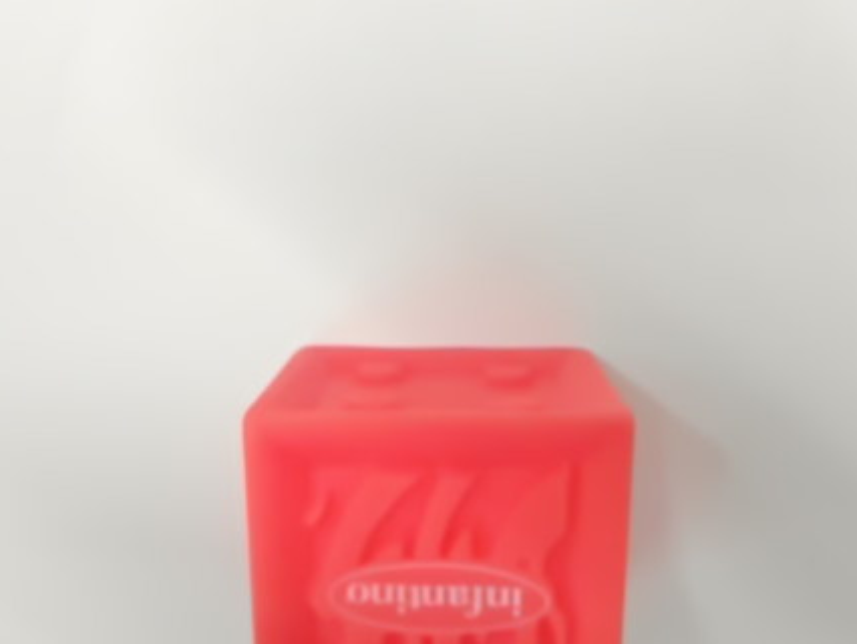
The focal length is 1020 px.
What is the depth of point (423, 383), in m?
0.159
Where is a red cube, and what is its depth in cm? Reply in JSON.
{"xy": [437, 492], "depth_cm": 14.2}
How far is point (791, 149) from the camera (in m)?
0.181
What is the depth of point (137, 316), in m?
0.189
